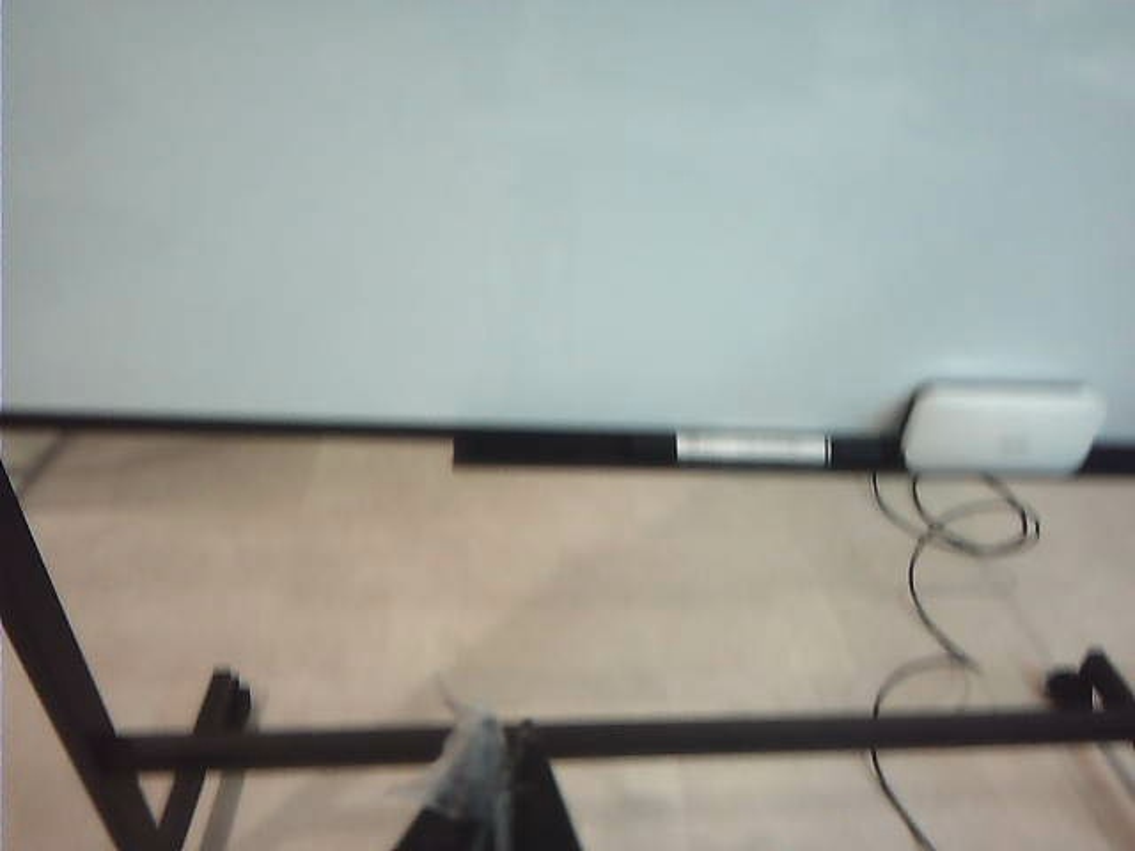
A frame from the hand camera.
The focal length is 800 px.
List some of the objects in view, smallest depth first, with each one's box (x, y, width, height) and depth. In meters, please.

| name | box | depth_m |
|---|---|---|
| white rounded plastic device | [901, 381, 206, 92] | 0.533 |
| thin black cable | [869, 472, 172, 379] | 1.548 |

